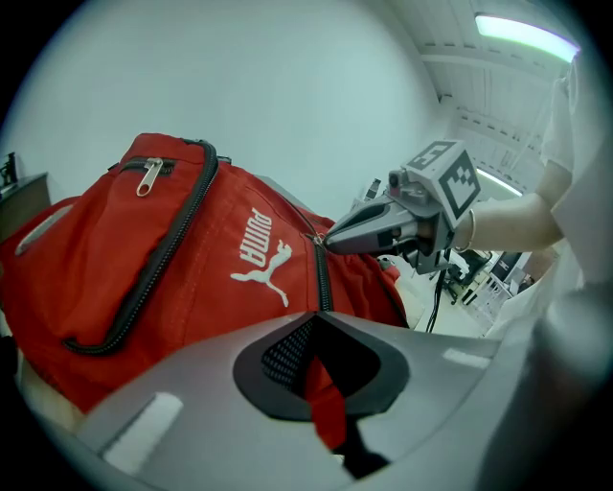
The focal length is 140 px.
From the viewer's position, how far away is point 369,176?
1.381 m

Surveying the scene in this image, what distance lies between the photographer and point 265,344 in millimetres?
63

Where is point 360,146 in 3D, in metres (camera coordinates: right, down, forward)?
(0.454, -0.863, 1.089)

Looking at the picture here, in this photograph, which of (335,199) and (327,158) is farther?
(335,199)

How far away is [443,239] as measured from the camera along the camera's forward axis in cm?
11.9

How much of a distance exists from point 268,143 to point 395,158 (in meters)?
1.499

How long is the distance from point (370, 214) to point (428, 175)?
3.24 inches

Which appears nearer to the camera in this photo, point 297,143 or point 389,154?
point 297,143

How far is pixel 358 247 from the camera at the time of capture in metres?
0.149

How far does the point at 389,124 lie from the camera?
1.074m

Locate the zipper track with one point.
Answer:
(322, 273)

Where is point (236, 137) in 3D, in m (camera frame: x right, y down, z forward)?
(-0.395, -0.581, 0.632)

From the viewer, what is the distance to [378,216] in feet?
0.477

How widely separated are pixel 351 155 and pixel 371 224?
4.100 ft

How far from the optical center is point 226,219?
12.4 centimetres

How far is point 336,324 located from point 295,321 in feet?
0.093

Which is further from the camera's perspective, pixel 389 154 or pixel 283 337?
pixel 389 154

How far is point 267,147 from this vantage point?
0.754 m
